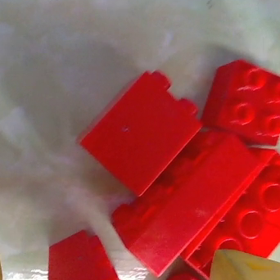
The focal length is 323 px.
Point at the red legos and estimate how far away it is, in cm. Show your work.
Pixel: (192, 195)
Opposite edges: (131, 252), (245, 145)
Size in the image = √((245 - 131)² + (252 - 145)²) = 156 px
True size ≈ 6.4 cm
Depth = focal length × true size / size in the image = 323 × 6.4 / 156 = 13.3 cm
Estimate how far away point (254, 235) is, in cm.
14.3
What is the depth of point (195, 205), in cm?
13.0
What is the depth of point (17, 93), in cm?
14.7
